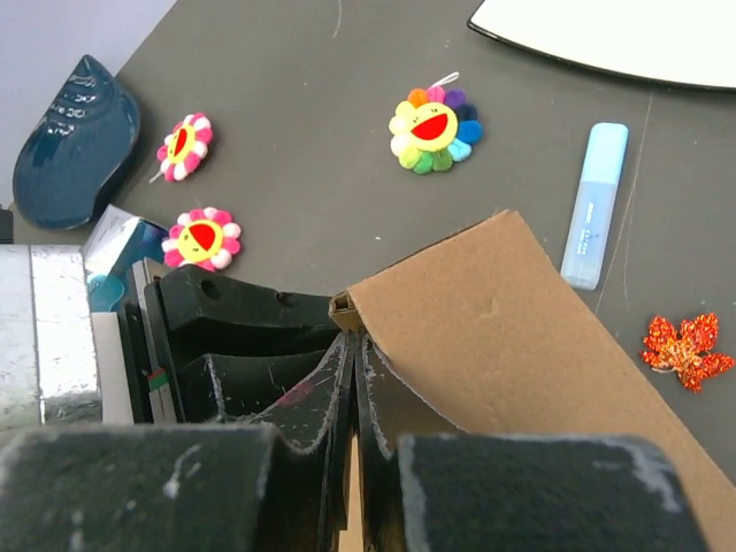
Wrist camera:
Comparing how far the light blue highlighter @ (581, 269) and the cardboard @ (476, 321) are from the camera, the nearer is the cardboard.
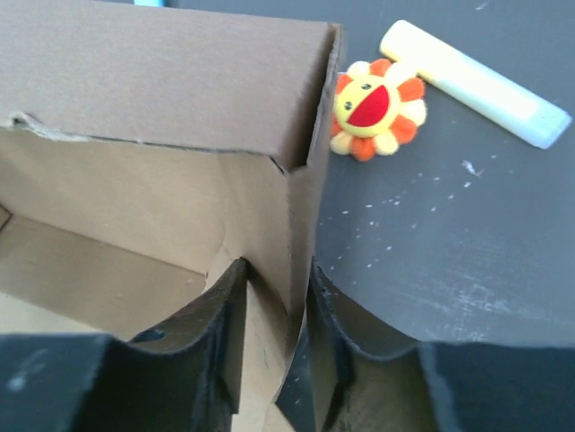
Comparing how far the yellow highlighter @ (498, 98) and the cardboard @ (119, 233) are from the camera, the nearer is the yellow highlighter.
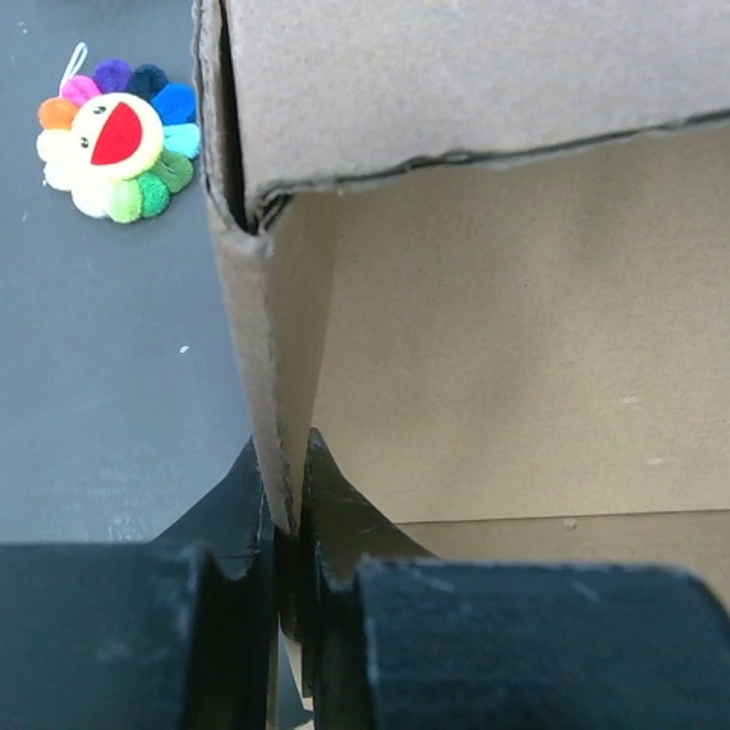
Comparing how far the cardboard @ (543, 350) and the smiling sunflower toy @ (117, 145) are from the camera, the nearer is the cardboard.
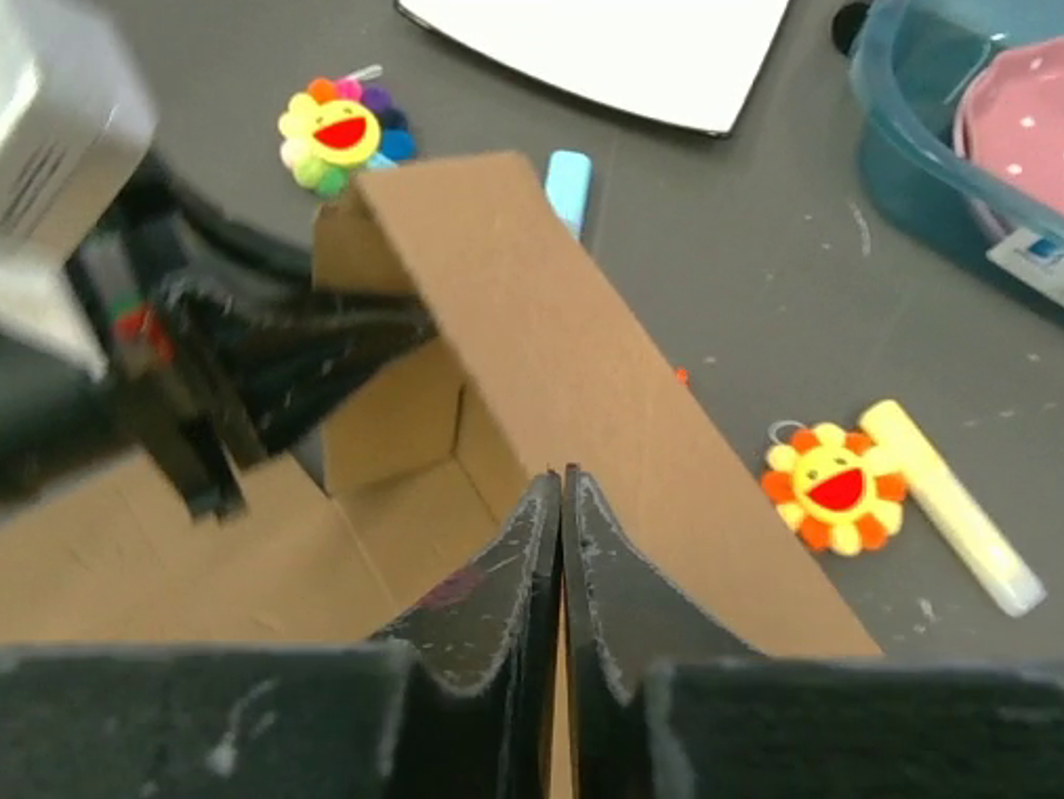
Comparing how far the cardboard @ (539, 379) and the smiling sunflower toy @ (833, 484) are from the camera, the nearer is the cardboard.
